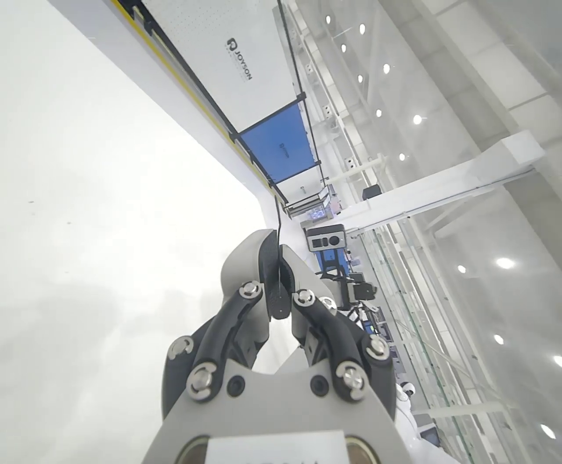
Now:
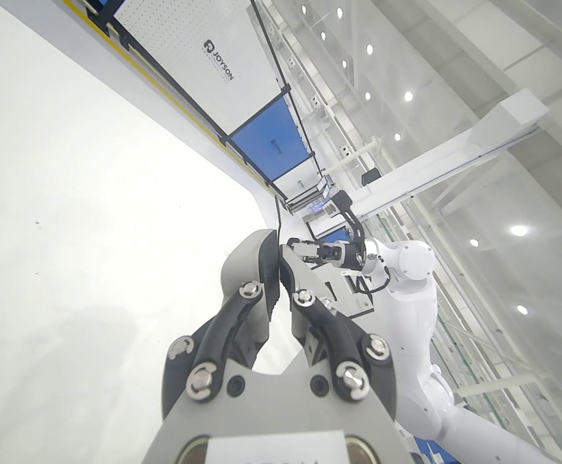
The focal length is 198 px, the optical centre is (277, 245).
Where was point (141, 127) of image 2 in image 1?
[167, 130]
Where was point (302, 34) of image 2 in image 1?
[323, 43]
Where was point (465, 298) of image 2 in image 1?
[446, 321]
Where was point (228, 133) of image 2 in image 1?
[239, 131]
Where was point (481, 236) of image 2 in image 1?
[469, 263]
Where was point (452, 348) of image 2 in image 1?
[429, 369]
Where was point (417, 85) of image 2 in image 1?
[427, 110]
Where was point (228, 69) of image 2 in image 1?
[248, 69]
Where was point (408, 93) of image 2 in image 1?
[417, 116]
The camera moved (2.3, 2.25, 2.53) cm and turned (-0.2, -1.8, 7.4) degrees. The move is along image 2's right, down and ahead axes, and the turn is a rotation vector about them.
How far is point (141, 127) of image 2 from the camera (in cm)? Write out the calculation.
Match in image 1: (167, 130)
Lens distortion: small
With the camera's turn undone = (167, 130) rotated by (0.2, 1.8, -7.4) degrees = (161, 146)
Parallax in x = 161 - 141 = 20 px
Pixels from centre = 161 - 277 = -116 px
Depth = (focal length × move right - pixels from centre × move ahead) / parallax = (198 × 2.3 - (-116) × 2.53) / 20 = (455.4 - (-293.48)) / 20 = 748.88 / 20 = 37.4 cm
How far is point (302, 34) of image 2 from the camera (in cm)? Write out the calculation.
Match in image 1: (323, 43)
Lens distortion: small
With the camera's turn undone = (323, 43) rotated by (0.2, 1.8, -7.4) degrees = (303, 36)
Parallax in y = 36 - 34 = 2 px, too small to triangulate
Depth by eye ≈ 449.0 cm
